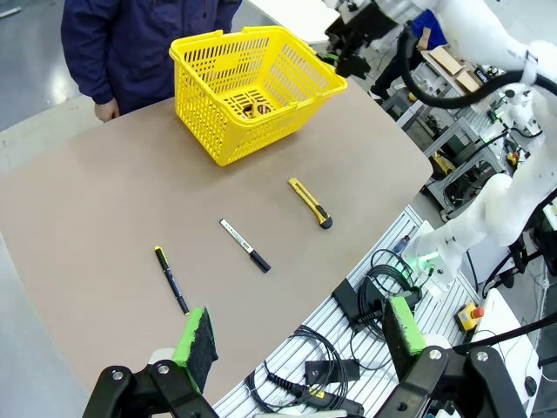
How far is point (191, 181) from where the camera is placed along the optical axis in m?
0.641

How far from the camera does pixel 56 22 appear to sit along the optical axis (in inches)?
73.12

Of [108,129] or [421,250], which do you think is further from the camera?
[421,250]

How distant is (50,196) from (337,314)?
72.7cm

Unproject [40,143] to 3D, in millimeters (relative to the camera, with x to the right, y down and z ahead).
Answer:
(-1326, -383, 1384)

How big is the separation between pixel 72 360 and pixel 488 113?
109.02 inches

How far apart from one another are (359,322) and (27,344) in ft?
4.162

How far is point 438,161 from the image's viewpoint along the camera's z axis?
2426 millimetres

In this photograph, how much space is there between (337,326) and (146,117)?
700 mm

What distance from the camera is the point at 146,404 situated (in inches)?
3.69

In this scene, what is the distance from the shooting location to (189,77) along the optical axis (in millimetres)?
551

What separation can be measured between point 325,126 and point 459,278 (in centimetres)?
77.6

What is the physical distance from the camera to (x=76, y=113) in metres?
1.567

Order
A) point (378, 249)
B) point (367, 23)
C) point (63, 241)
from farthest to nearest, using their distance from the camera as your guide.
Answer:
1. point (378, 249)
2. point (63, 241)
3. point (367, 23)

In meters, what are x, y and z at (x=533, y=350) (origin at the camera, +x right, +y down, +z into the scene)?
(1.132, 0.612, 0.955)

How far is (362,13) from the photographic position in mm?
427

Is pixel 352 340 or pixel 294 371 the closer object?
pixel 294 371

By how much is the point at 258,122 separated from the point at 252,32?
309 mm

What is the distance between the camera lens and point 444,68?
1.870 m

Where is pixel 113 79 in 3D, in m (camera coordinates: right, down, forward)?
(-0.441, -0.355, 0.718)

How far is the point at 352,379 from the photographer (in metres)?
0.702

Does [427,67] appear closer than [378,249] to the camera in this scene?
No

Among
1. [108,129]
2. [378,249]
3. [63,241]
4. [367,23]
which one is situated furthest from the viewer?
[378,249]
